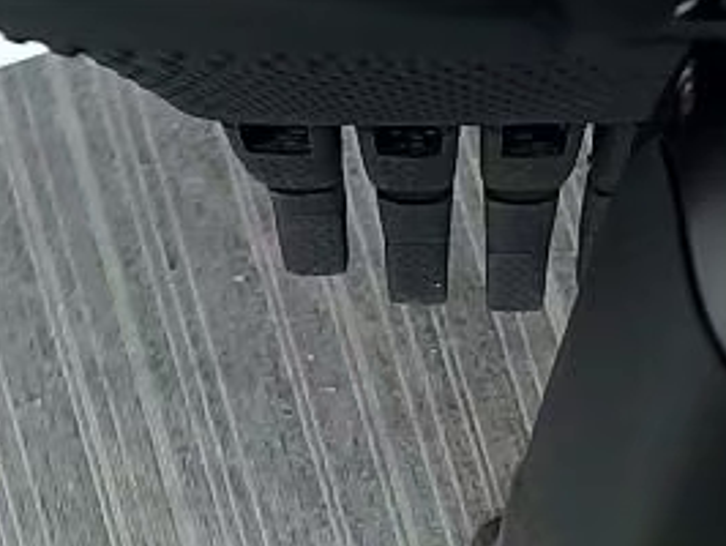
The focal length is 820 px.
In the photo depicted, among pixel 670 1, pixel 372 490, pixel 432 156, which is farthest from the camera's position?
pixel 372 490

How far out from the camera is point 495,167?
13.5 centimetres

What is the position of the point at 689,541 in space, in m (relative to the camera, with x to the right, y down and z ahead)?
(0.026, 0.022, 0.064)

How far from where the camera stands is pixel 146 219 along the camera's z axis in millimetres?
606

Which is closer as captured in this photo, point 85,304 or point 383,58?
point 383,58

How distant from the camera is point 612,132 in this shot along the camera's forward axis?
11.1 cm

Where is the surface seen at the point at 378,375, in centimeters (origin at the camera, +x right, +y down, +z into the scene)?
(1.1, 7.1, 57.0)

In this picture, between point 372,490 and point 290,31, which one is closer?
point 290,31

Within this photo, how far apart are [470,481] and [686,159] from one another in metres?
0.521

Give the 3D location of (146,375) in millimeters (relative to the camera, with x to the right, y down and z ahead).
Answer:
(-147, 71, 598)

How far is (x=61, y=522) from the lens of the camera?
1.974 ft

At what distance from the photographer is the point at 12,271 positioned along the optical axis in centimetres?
62.0

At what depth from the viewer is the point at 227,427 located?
1.923 feet

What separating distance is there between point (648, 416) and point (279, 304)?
0.528 metres

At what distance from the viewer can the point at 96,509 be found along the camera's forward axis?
598mm

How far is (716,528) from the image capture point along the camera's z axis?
62 millimetres

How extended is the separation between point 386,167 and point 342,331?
44.4 cm

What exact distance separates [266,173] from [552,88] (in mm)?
69

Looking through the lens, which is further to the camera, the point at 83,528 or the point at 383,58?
the point at 83,528

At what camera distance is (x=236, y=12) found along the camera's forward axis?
6.1cm

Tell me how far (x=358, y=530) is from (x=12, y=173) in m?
0.349

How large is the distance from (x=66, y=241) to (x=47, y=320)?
0.056 m

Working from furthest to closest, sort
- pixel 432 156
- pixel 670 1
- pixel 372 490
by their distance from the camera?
pixel 372 490, pixel 432 156, pixel 670 1
